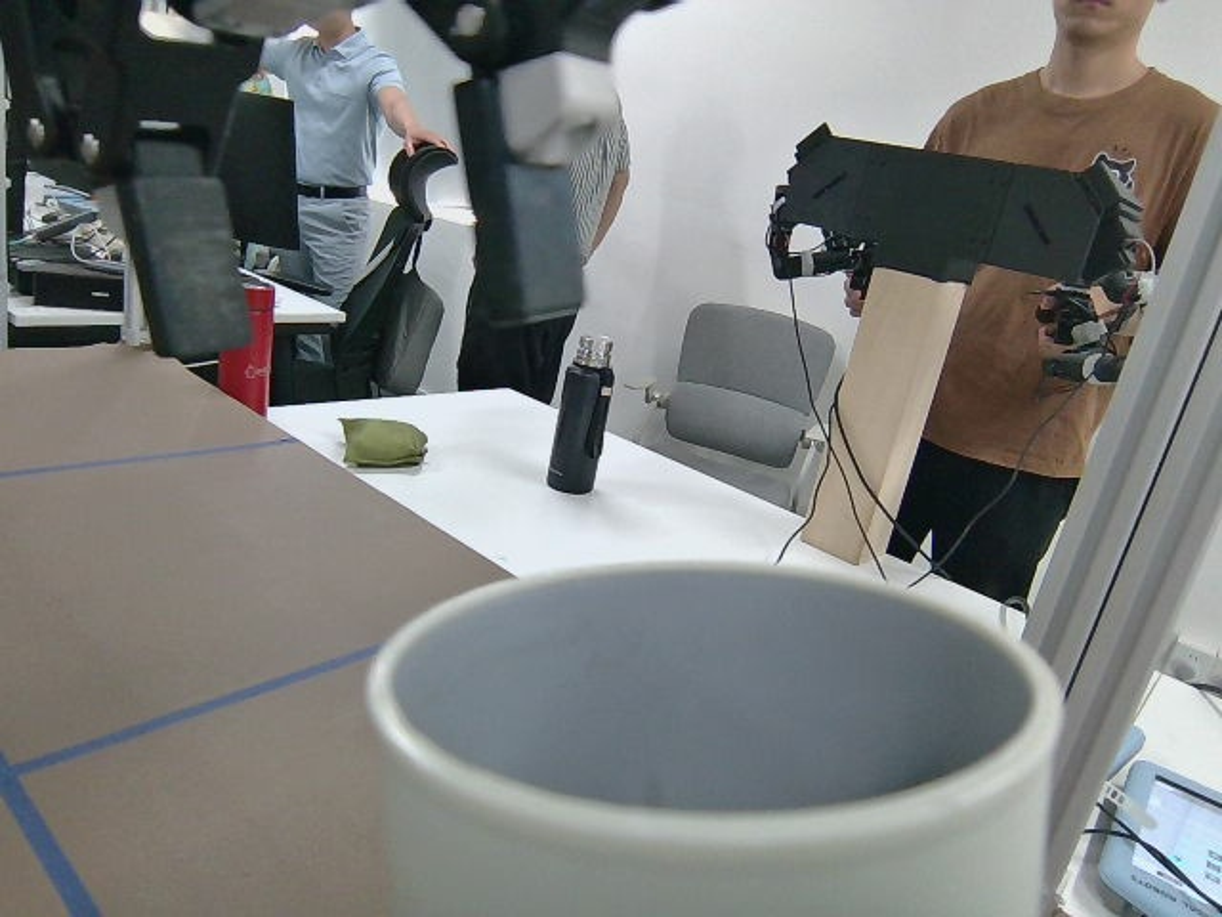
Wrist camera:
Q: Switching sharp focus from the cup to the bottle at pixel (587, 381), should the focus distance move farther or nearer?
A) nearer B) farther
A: B
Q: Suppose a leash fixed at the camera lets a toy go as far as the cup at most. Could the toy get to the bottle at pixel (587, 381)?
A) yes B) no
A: B
